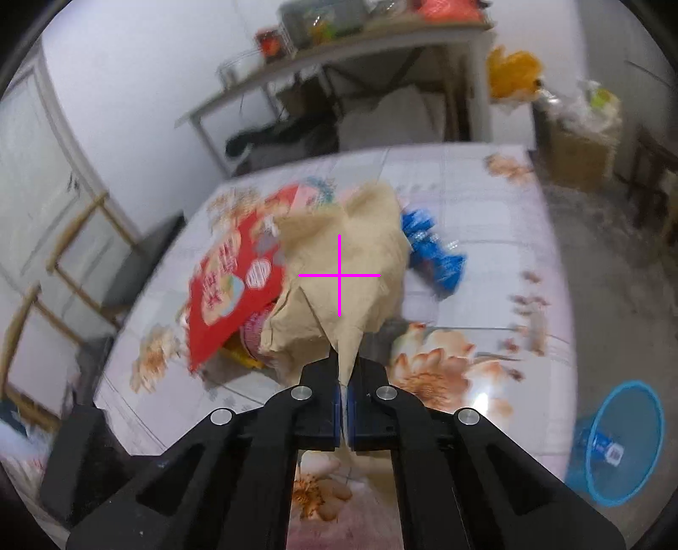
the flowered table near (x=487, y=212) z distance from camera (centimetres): 26.6
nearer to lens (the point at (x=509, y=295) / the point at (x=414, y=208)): point at (x=509, y=295)
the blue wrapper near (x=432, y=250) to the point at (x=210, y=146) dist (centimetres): 116.2
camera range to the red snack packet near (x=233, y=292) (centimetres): 19.6
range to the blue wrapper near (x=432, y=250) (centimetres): 21.6
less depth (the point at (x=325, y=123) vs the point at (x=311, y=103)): point at (x=325, y=123)
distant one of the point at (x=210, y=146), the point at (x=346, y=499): point at (x=210, y=146)
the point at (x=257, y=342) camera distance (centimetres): 16.7
